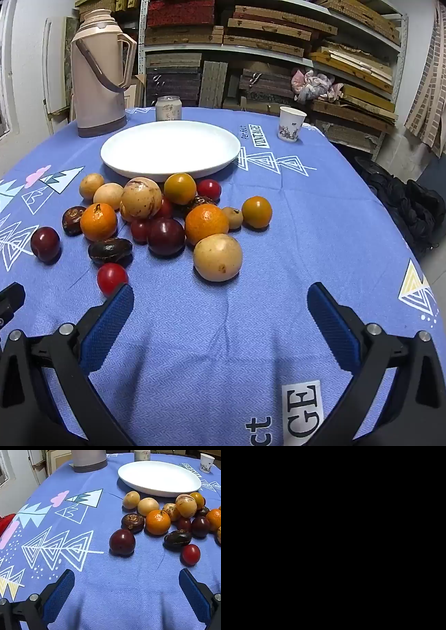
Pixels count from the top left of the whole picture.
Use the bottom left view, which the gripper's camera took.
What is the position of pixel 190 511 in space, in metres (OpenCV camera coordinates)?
(0.137, -0.048, 0.188)

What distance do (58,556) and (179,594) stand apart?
0.665ft

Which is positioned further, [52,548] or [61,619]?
[52,548]

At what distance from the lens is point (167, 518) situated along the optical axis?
0.666 ft

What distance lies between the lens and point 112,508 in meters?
0.292

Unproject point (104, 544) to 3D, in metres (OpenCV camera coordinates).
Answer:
(-0.011, 0.008, 0.225)

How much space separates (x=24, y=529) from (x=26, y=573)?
13.6 centimetres

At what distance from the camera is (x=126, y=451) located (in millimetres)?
1224

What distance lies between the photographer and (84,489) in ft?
1.223

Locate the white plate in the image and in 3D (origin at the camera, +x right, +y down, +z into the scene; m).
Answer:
(158,478), at (0.151, -0.200, 0.364)

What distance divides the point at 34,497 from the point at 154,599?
0.463 m

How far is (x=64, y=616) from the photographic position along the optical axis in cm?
14.9

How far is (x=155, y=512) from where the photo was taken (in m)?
0.210

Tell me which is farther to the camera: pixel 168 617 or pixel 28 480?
pixel 28 480

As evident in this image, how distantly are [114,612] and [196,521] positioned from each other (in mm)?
202

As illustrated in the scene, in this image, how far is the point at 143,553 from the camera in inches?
8.02

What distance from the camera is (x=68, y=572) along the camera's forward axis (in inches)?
4.28

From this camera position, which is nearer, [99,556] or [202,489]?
[99,556]

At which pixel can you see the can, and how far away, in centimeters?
(142, 453), 39.3 centimeters
